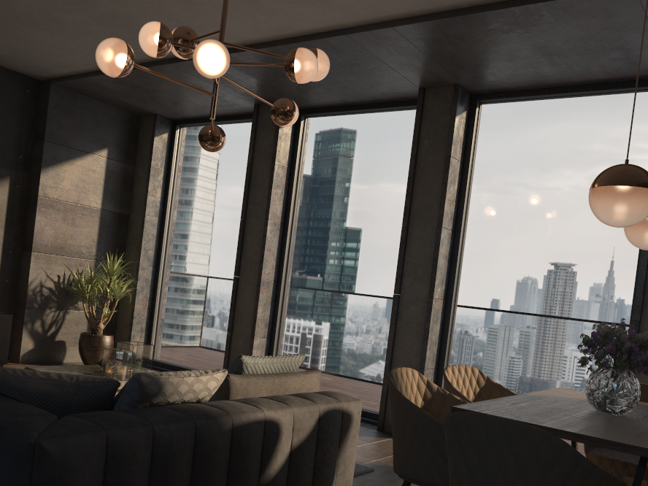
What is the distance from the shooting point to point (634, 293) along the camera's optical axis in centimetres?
476

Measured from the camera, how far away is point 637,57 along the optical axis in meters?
4.61

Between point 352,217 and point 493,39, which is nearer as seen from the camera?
point 493,39

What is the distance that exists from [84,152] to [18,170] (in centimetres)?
74

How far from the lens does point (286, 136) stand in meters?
6.73

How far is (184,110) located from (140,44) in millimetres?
3836

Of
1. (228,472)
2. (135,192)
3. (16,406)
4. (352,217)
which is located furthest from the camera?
(135,192)

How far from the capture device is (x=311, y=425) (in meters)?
3.07

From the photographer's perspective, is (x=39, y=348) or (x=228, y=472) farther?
(x=39, y=348)

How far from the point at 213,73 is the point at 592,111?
322 centimetres

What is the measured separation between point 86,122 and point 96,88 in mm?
529

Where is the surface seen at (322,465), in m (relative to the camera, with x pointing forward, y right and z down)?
(3.16, -0.01, 1.12)

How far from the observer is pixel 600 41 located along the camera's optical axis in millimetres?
4441

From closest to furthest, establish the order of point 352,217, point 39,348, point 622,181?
point 622,181 → point 352,217 → point 39,348

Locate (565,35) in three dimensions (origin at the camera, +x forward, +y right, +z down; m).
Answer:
(4.41, 1.59, -1.36)

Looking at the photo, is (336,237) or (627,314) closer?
(627,314)

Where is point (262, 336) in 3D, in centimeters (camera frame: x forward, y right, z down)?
(656, -63, 96)

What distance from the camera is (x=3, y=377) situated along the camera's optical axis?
239 centimetres

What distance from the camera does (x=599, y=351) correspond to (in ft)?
8.67

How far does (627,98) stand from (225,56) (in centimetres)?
327

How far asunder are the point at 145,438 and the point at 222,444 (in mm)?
396

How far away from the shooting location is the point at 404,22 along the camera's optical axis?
14.9 feet

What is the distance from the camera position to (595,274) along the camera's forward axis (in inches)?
196
